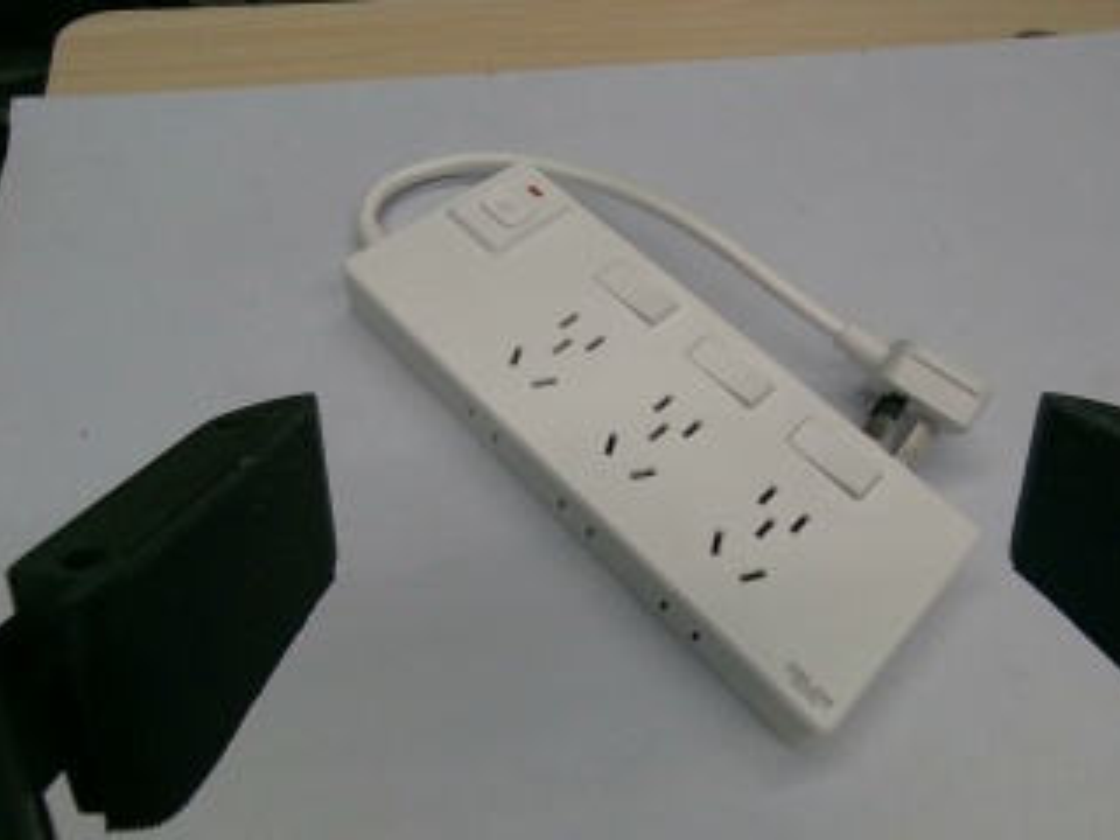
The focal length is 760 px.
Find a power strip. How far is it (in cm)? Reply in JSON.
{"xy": [652, 463], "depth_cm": 23.3}
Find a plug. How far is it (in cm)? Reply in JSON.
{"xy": [929, 386], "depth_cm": 25.0}
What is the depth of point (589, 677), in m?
0.22
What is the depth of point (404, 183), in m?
0.31
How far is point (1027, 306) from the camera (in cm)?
31.9
